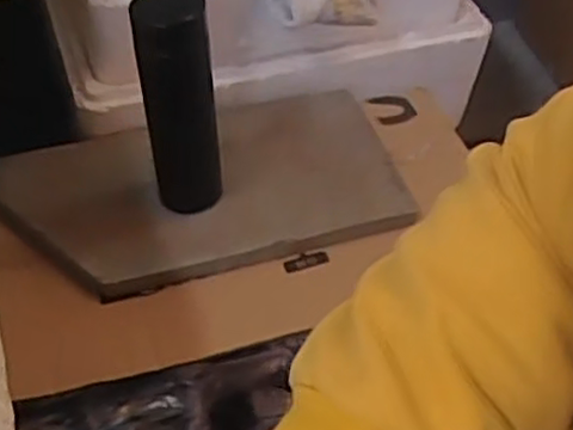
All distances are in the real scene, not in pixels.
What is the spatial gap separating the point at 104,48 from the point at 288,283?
0.983 ft

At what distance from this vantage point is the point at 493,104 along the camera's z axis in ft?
4.00

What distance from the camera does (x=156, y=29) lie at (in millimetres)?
608

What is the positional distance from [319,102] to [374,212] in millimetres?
176

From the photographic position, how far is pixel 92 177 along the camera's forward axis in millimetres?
791

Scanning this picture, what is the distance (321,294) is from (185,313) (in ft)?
0.41

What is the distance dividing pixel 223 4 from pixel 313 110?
148 mm

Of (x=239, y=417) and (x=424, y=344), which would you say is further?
(x=239, y=417)

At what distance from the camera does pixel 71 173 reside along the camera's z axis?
31.39 inches

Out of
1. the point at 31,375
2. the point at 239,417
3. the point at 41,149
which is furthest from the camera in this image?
the point at 239,417

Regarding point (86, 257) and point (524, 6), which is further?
point (524, 6)

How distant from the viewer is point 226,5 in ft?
2.71

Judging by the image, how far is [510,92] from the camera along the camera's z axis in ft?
4.04

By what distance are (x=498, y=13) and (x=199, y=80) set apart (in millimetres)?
818

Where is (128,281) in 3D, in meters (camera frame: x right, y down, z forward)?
(-0.141, 0.059, 0.711)

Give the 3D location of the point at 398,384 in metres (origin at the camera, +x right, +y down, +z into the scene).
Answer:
(0.041, 0.062, 0.299)

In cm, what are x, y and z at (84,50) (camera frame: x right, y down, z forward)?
(-20.5, -16.6, 80.8)

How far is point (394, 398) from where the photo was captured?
0.29m

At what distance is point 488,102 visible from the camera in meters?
1.22

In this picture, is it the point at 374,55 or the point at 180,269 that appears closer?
the point at 180,269

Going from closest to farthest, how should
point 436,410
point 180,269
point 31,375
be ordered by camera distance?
point 436,410 < point 31,375 < point 180,269

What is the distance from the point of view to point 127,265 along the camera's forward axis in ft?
2.35

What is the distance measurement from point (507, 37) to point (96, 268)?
91.4 cm
